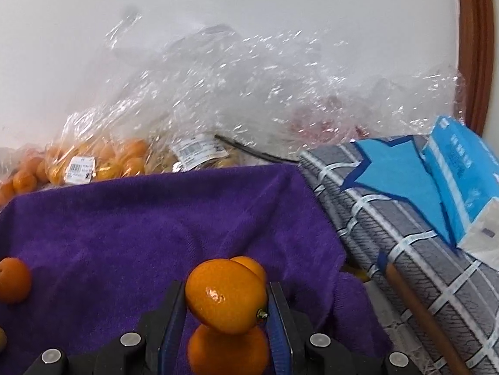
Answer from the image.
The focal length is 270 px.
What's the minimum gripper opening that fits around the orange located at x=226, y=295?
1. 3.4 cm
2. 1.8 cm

1

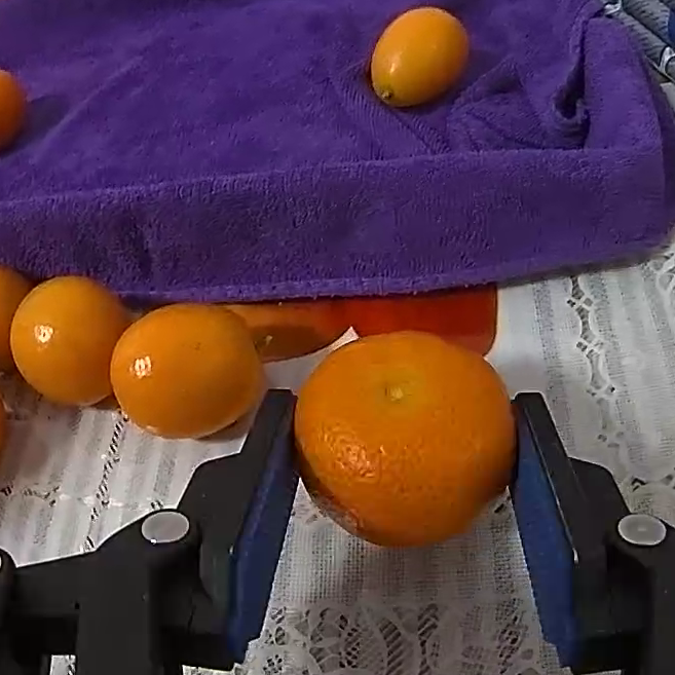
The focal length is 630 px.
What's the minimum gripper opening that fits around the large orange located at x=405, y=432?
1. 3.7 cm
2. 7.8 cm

1

